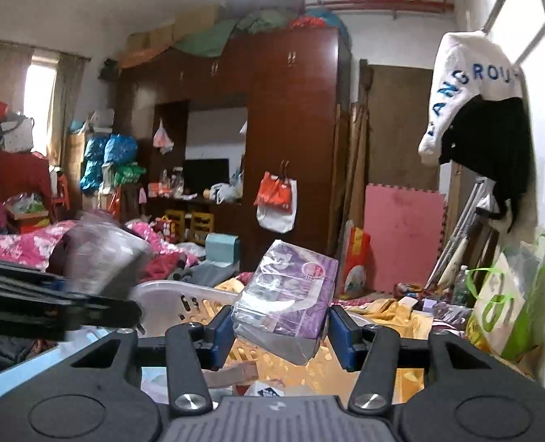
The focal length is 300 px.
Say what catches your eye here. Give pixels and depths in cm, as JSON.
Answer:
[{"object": "pink foam mat", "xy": [402, 236], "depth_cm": 247.4}, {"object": "dark red wardrobe", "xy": [286, 130], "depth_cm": 241.0}, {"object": "white basket", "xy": [172, 297], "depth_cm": 36.0}, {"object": "brown door", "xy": [401, 122], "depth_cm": 249.2}]

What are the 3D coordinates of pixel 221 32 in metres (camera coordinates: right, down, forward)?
(-0.496, -1.824, 2.509)

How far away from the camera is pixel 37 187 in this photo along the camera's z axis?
2.385 metres

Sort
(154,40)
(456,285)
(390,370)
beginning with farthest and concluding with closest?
(154,40)
(456,285)
(390,370)

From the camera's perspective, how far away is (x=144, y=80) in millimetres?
2990

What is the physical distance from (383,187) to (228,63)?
70.79 inches

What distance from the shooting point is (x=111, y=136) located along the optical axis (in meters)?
2.901

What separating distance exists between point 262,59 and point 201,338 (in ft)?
8.980

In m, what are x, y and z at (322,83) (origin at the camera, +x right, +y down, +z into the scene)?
(0.389, -1.102, 2.240)

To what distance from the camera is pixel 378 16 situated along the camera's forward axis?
2.432 metres

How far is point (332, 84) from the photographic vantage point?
2214 millimetres

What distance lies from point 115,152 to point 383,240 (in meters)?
2.765

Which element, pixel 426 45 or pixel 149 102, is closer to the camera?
pixel 426 45

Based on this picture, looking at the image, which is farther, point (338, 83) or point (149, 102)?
point (149, 102)

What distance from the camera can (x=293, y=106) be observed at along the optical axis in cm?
236.2

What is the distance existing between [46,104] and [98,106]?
0.743m

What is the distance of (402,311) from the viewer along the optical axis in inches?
40.94

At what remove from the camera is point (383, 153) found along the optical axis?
8.472 ft
